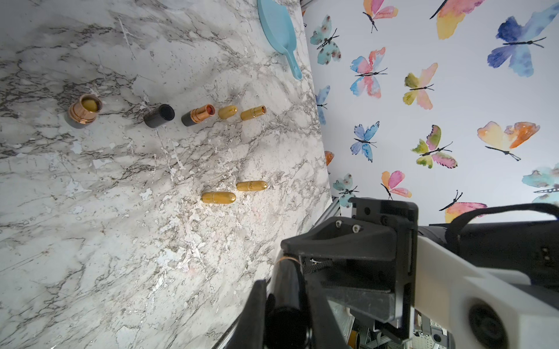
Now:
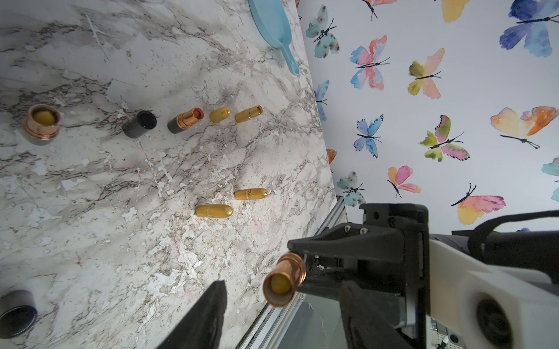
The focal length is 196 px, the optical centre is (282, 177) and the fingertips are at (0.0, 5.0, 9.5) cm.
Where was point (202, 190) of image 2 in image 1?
[208, 179]
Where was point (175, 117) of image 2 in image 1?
[189, 111]
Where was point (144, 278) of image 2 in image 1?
[155, 251]
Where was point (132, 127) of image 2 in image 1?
[153, 118]
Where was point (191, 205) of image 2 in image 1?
[198, 191]
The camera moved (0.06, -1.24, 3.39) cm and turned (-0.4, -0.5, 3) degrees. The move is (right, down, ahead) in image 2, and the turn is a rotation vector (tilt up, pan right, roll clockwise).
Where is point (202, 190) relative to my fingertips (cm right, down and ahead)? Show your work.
Same point in image 1: (208, 179)
Lens distortion: small
Corrected for the turn = (208, 179) rotated by (0.4, 0.5, -3) degrees = (210, 181)
Shift in y = 181 - 190 = -9 px, too small to triangulate
Estimated depth: about 31.3 cm
Right of the camera = (x - centre x) * depth / focal length = (202 - 282) * 31.3 / 196 = -12.8 cm
Down from the camera = (y - centre y) * depth / focal length = (190 - 177) * 31.3 / 196 = 2.1 cm
Offset = (right, down, depth) - fingertips = (-12.8, 2.1, 31.3) - (0.0, 5.0, 9.5) = (-12.8, -2.9, 21.8) cm
Between the fingers? no
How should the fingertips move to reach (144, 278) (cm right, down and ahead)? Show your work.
Same point in image 1: (155, 251)
Lens distortion: small, but non-square pixels can throw off triangulation
Estimated depth: about 24.0 cm
Right of the camera: about -16.9 cm
Down from the camera: about 11.6 cm
Offset = (right, down, depth) - fingertips = (-16.9, 11.6, 24.0) - (0.0, 5.0, 9.5) = (-16.9, 6.6, 14.5) cm
Between the fingers? no
